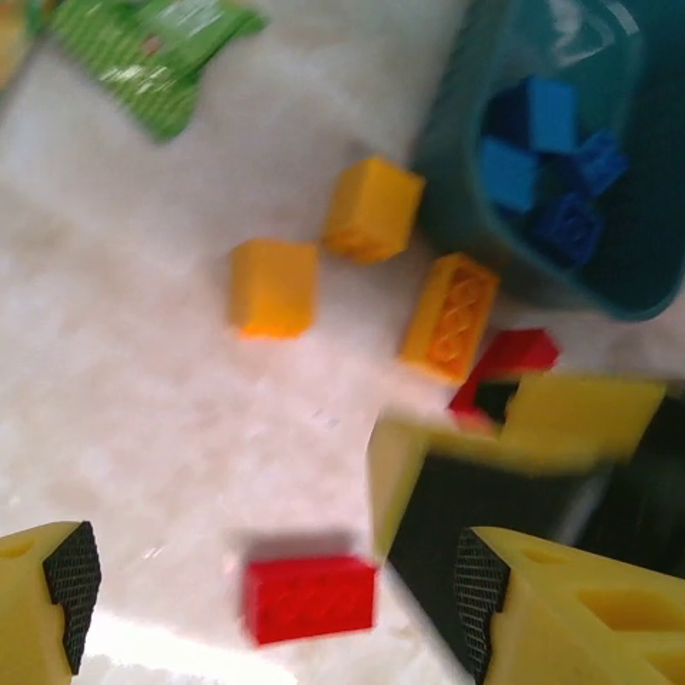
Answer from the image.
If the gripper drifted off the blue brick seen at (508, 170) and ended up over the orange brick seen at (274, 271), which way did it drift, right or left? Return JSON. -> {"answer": "left"}
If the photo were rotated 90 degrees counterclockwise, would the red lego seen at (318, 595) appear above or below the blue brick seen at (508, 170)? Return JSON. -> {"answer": "below"}
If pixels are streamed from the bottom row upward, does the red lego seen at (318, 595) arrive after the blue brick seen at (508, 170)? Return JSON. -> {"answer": "no"}
